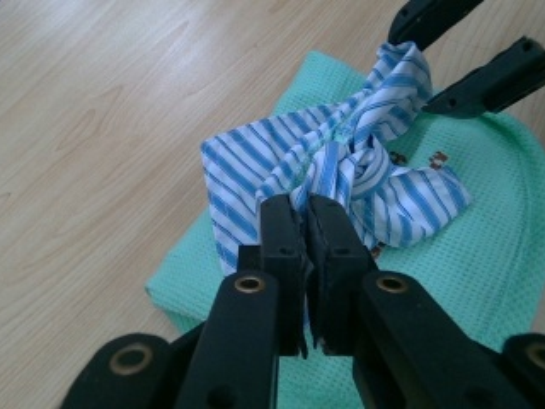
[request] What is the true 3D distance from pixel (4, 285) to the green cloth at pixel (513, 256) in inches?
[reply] Close to 9.8 in.
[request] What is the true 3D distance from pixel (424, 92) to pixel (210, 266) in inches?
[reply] Close to 4.6 in.
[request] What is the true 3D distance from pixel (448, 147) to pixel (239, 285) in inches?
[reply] Close to 6.2 in.
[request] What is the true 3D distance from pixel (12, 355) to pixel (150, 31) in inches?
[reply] Close to 9.0 in.
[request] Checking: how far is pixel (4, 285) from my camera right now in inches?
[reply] I'd say 7.5 in.
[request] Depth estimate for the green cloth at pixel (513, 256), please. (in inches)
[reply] Around 6.4 in.
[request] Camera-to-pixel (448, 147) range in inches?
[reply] I'd estimate 7.5 in.
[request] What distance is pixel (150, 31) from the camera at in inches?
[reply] I'd say 10.7 in.
